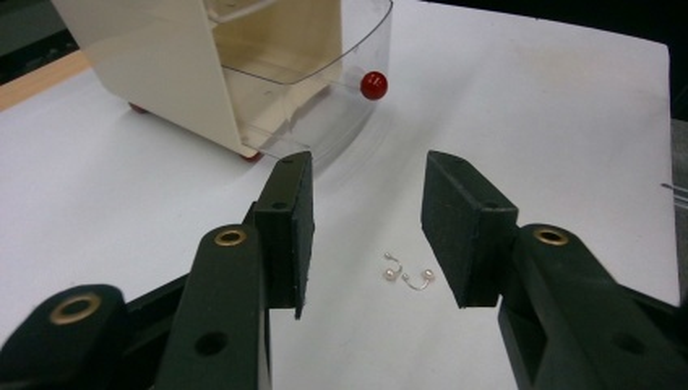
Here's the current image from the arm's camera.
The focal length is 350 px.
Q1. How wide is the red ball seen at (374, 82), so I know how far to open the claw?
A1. I'd say 16mm.

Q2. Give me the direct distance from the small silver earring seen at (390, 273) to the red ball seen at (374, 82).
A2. Estimated: 113mm.

